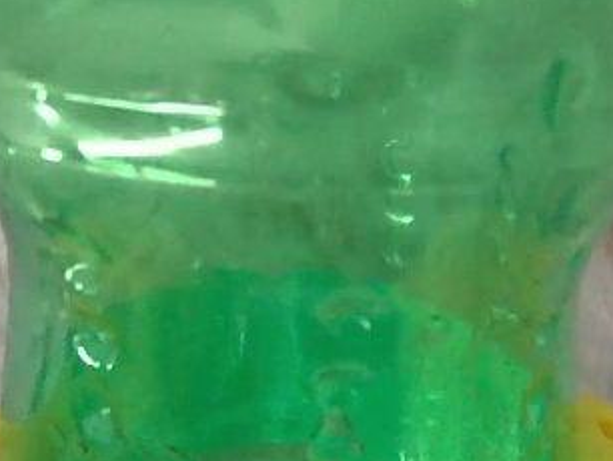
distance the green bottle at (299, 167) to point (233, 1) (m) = 0.016
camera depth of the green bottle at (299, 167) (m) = 0.069
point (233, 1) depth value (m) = 0.068
